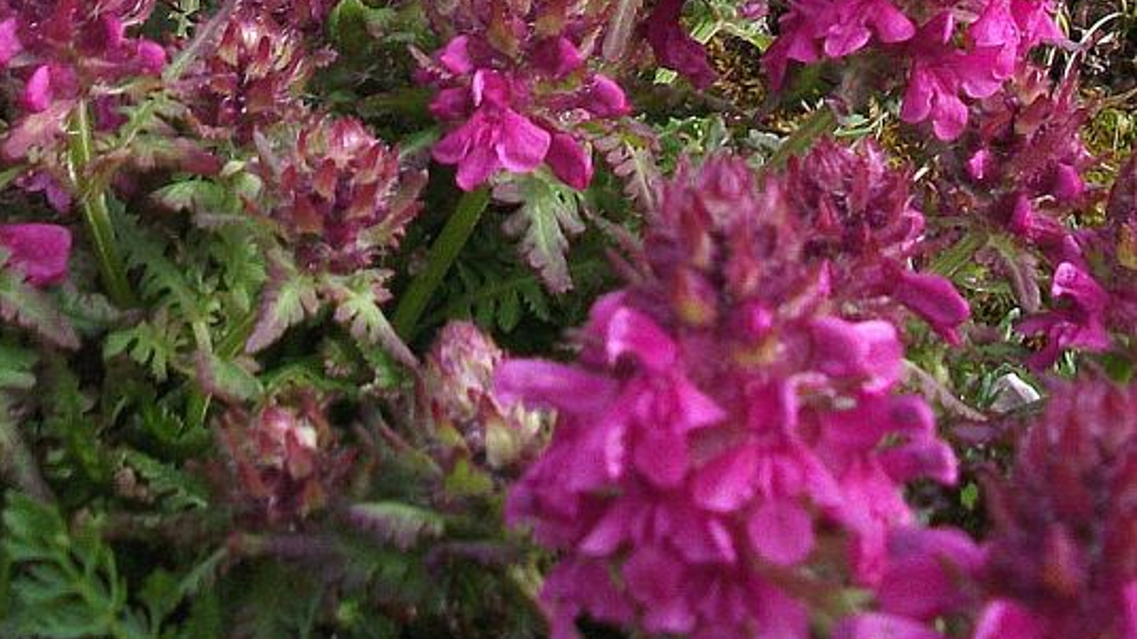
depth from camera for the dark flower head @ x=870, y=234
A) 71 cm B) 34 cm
B
